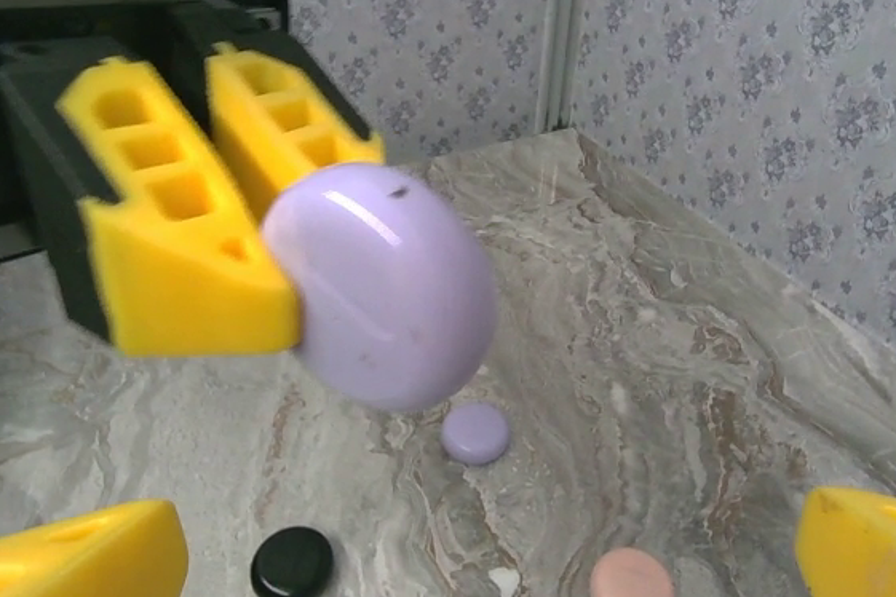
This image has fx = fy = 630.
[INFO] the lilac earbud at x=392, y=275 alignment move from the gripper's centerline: Left by 0.016 meters, up by 0.030 meters.
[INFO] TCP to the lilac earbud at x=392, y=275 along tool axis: 0.024 meters.
